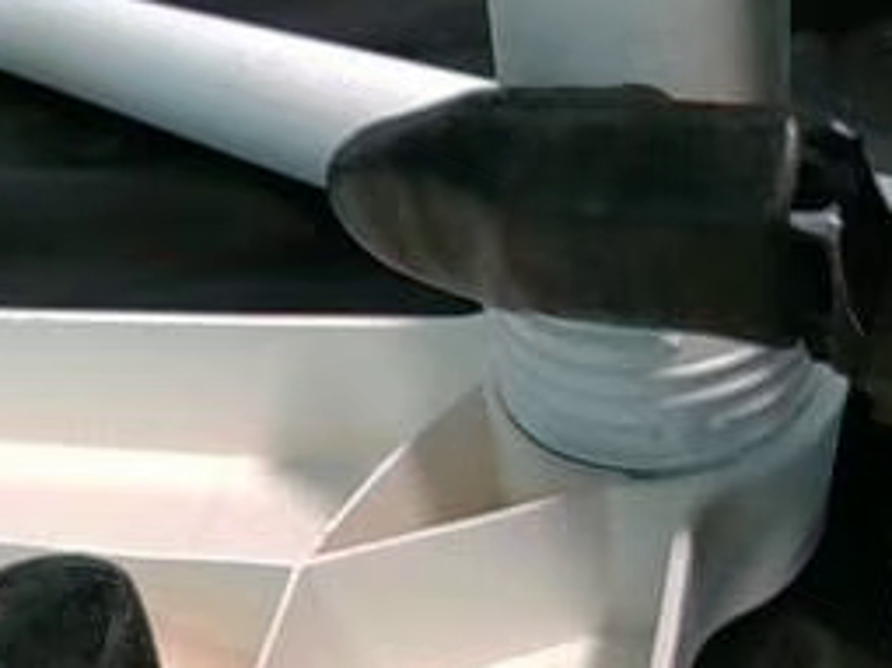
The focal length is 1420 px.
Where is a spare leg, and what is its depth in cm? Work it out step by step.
Position in the image: (159, 71)
Opposite edges: (167, 130), (194, 11)
Size in pixels = √((194 - 167)² + (130 - 11)²) = 122 px
True size ≈ 2.7 cm
Depth = focal length × true size / size in pixels = 1420 × 2.7 / 122 = 31.4 cm
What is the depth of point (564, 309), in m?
0.155
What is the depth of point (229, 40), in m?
0.307
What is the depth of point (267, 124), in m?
0.297
